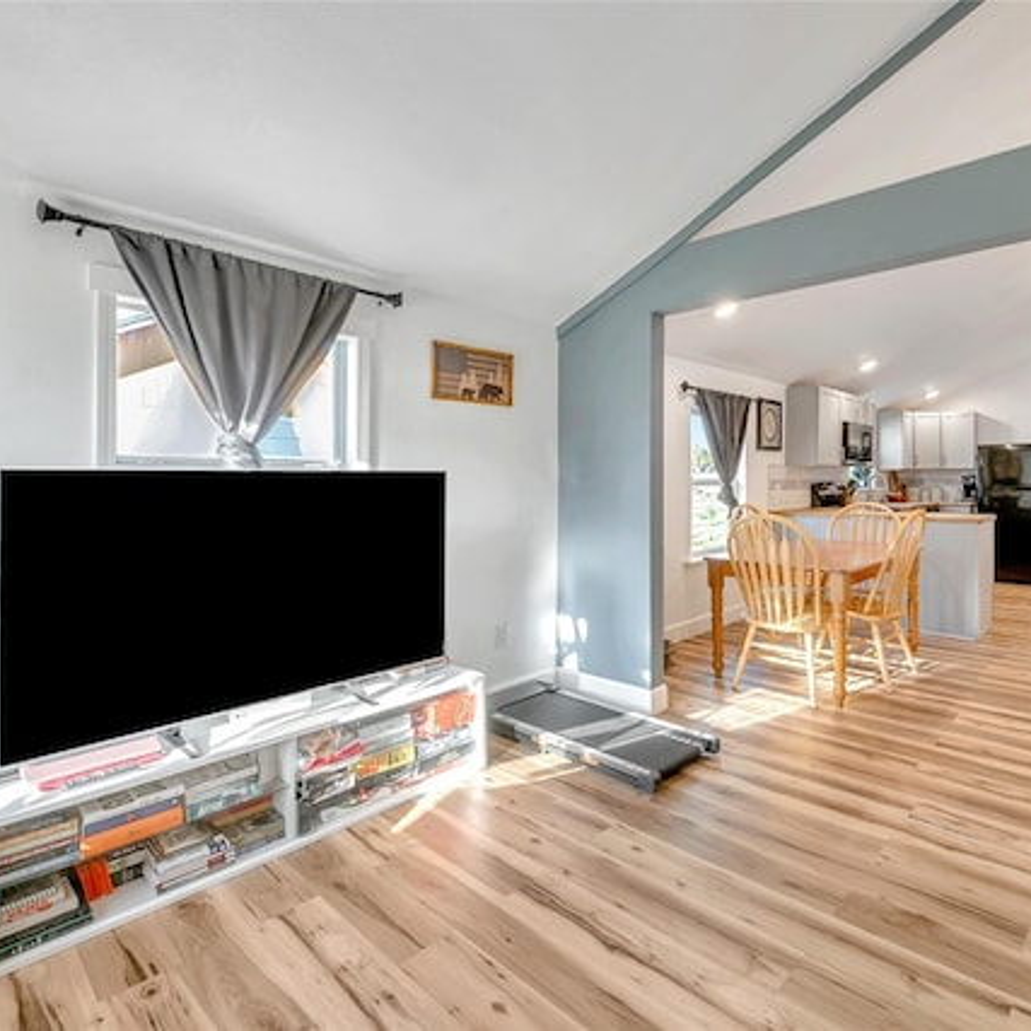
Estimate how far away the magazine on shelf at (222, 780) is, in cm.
205.8
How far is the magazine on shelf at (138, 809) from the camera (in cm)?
184.5
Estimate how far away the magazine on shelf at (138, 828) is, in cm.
184.8
